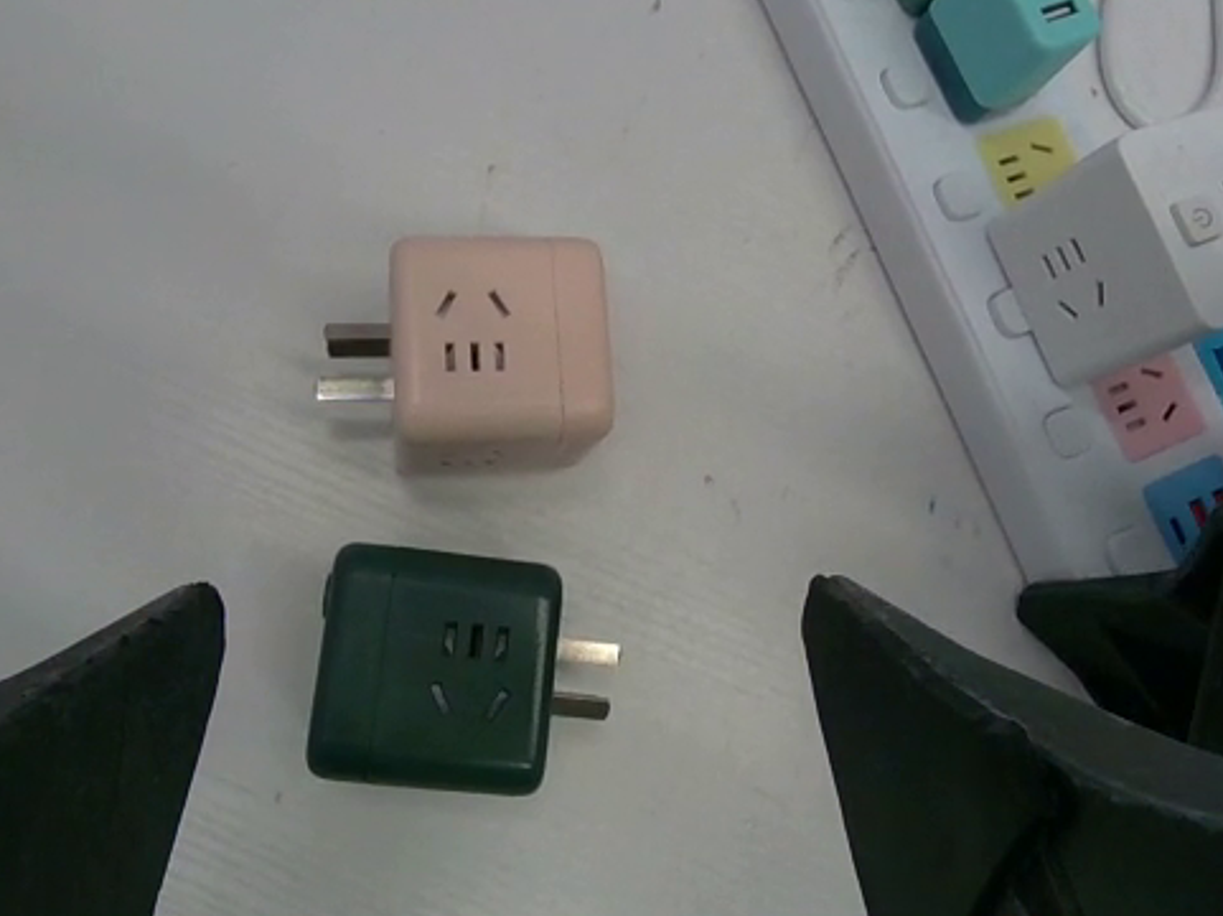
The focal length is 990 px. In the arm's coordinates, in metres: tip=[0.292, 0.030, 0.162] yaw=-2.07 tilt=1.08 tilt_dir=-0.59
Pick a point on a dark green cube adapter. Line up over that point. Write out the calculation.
Dark green cube adapter: pixel (438, 698)
Where the gripper would land: (471, 624)
Offset right in the picture ≈ -0.007 m
Offset up in the picture ≈ -0.018 m
Picture right, in the arm's axes = (cos(yaw), sin(yaw)) = (cos(-2.07), sin(-2.07)) = (-0.479, -0.878)
Picture up, in the arm's axes = (-sin(yaw), cos(yaw)) = (0.878, -0.479)
Move = offset right × picture right + offset up × picture up = -0.007 × (-0.479, -0.878) + (-0.018) × (0.878, -0.479) = (-0.012, 0.015) m
New position = tip + move = (0.292, 0.030) + (-0.012, 0.015) = (0.280, 0.045) m
Length of the move = √((-0.012)² + 0.015²) = 0.019 m
Lined up before moving (within 0.02 m)? 0.019 < 0.02, so yes
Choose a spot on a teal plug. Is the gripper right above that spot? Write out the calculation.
Teal plug: pixel (1015, 16)
Where the gripper would land: (471, 624)
Offset right in the picture ≈ 0.156 m
Offset up in the picture ≈ 0.176 m
Picture right, in the arm's axes = (cos(yaw), sin(yaw)) = (cos(-2.07), sin(-2.07)) = (-0.479, -0.878)
Picture up, in the arm's axes = (-sin(yaw), cos(yaw)) = (0.878, -0.479)
Move = offset right × picture right + offset up × picture up = 0.156 × (-0.479, -0.878) + 0.176 × (0.878, -0.479) = (0.080, -0.221) m
New position = tip + move = (0.292, 0.030) + (0.080, -0.221) = (0.372, -0.191) m
Length of the move = √(0.080² + (-0.221)²) = 0.235 m
Lined up (within 0.02 m)? 0.235 ≥ 0.02, so no
